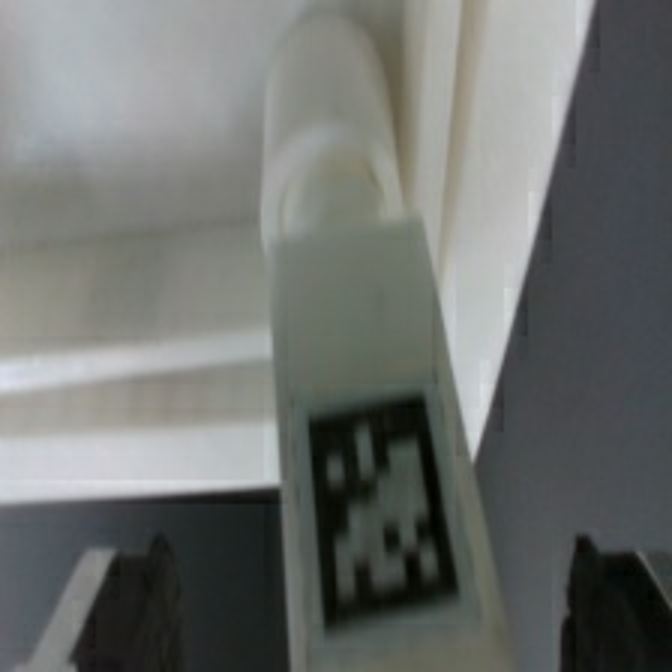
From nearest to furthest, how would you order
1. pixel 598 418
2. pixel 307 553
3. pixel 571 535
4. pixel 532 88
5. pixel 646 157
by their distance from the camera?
1. pixel 307 553
2. pixel 532 88
3. pixel 646 157
4. pixel 598 418
5. pixel 571 535

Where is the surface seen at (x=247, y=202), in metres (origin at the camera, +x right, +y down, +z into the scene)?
(-0.028, -0.021, 0.139)

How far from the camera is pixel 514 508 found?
233 mm

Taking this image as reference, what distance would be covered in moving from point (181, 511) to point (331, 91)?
147 millimetres

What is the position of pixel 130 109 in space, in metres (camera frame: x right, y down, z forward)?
(-0.055, -0.033, 0.124)

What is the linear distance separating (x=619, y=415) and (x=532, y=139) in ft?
0.439

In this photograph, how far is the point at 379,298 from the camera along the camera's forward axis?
0.291ft

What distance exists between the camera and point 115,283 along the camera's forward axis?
0.141 meters

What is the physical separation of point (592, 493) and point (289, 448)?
20.2 cm

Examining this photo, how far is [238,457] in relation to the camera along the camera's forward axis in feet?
0.491

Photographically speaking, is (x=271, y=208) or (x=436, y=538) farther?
(x=271, y=208)

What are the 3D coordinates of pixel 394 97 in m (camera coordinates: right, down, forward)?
(0.014, -0.035, 0.127)

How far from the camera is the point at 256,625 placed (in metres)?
0.271

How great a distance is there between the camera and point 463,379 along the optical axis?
0.460 ft

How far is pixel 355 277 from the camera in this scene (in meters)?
0.090

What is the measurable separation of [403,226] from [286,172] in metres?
0.030

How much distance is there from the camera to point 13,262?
14.2 cm

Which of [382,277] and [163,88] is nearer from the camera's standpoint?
[382,277]

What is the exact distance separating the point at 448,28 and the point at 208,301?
8.0cm

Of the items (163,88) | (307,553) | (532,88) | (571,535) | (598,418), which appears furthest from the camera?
(571,535)

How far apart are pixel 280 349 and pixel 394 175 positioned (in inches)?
1.66

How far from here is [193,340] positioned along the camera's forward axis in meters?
0.135
